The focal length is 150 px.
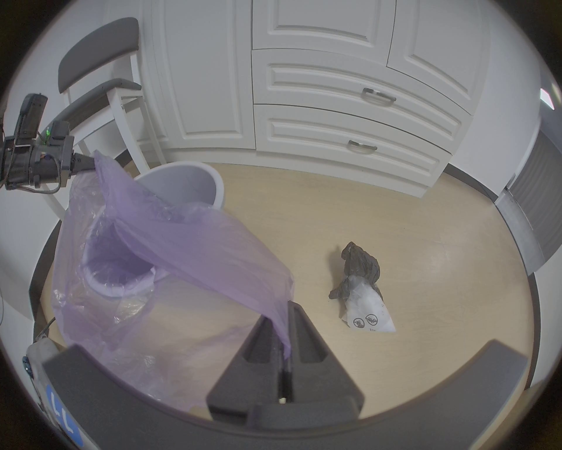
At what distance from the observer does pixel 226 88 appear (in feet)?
1.283

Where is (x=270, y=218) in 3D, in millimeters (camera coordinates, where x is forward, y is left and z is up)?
(463, 32, 22)

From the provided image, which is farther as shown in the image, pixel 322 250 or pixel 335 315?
pixel 322 250

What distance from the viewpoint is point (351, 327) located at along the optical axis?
262mm

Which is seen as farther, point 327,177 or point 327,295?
point 327,177

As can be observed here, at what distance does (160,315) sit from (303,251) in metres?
0.398

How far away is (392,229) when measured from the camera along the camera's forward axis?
455 mm

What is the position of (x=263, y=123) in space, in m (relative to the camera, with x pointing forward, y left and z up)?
(0.482, 0.064, 0.367)

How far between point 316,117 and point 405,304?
0.617m

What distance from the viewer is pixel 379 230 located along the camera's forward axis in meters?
0.449

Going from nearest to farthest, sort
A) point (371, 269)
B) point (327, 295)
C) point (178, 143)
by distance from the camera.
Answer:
point (371, 269), point (327, 295), point (178, 143)

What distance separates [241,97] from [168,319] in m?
0.681

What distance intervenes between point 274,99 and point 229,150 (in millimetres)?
288

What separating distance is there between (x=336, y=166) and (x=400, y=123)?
290 mm

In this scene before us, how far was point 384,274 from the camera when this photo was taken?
356 millimetres

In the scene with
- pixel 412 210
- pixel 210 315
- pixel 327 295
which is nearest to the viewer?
pixel 210 315

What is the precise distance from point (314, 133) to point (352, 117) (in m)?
0.141

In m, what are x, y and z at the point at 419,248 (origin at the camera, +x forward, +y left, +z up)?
(0.407, -0.473, -0.079)

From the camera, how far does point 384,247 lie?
0.407m

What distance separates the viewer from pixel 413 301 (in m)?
0.303

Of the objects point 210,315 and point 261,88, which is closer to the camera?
point 210,315

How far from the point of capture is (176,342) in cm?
22.7
